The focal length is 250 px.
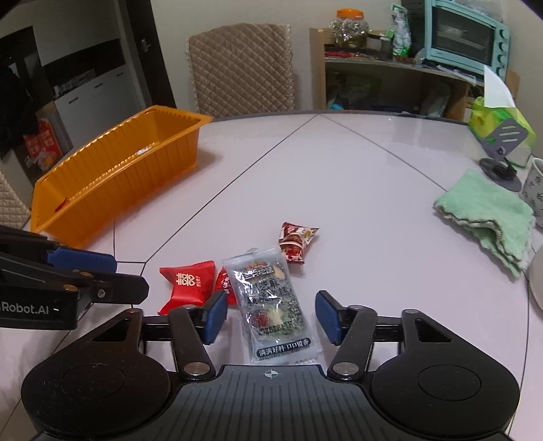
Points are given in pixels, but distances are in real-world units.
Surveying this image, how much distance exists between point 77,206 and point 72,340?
0.475 feet

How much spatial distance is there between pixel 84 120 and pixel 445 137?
8.491ft

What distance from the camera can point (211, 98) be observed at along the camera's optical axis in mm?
947

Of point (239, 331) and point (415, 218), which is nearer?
point (239, 331)

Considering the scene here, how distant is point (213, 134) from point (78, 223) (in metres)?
0.273

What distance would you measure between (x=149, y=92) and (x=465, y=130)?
3.238 metres

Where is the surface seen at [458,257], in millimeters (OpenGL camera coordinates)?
(177, -22, -192)

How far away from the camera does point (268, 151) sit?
351 mm

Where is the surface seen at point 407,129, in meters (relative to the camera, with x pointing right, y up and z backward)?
(0.240, 0.186, -0.376)

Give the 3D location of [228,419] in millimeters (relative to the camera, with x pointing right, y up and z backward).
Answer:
(-9, -37, -41)

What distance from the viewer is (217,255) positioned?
228 millimetres

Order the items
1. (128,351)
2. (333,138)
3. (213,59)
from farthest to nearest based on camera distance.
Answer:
(213,59), (333,138), (128,351)

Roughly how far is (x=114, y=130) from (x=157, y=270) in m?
0.312

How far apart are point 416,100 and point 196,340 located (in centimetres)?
140.1

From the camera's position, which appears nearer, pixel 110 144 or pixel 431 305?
pixel 431 305

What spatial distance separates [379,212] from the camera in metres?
0.244

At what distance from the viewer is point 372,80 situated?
39.61 inches

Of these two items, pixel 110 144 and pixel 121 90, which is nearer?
pixel 110 144

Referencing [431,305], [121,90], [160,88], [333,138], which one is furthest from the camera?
[160,88]

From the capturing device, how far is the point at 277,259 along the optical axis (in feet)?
0.583

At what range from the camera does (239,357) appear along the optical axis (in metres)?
0.163

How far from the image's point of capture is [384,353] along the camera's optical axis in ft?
0.477

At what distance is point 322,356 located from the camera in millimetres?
157
